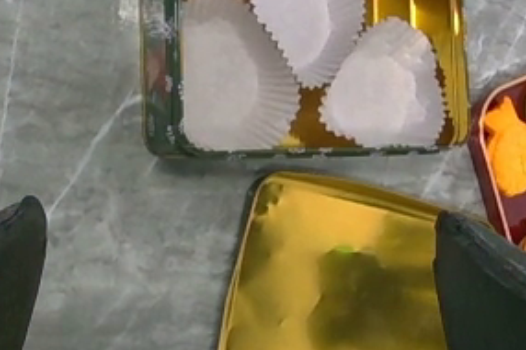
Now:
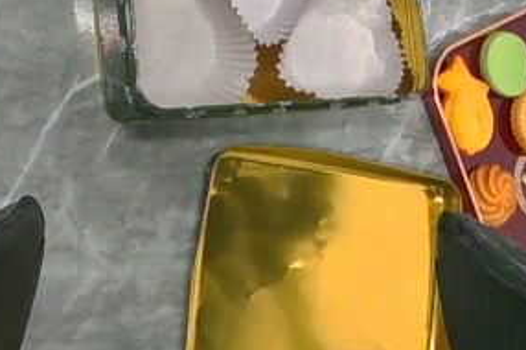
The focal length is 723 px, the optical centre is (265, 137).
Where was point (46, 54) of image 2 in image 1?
[102, 67]
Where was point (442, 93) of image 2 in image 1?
[487, 131]
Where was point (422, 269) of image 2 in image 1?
hidden
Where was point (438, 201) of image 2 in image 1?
hidden
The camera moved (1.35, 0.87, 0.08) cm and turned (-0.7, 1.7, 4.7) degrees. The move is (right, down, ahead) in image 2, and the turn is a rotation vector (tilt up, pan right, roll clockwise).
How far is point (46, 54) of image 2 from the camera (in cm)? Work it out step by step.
Same point in image 1: (102, 67)
Lens distortion: small
Without the rotation = (102, 67) rotated by (0.7, -1.7, -4.7) degrees = (74, 72)
Shift in x = 74 − 46 = 28 px
Pixels from centre = 74 − 265 = -191 px
Depth = (focal length × move right − pixels from centre × move ahead) / shift = (723 × 1.35 − (-191) × 0.08) / 28 = (976.05 − (-15.28)) / 28 = 991.33 / 28 = 35.4 cm
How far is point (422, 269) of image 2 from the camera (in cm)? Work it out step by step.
Same point in image 1: hidden, so can't triangulate
Depth by eye ≈ 45.5 cm
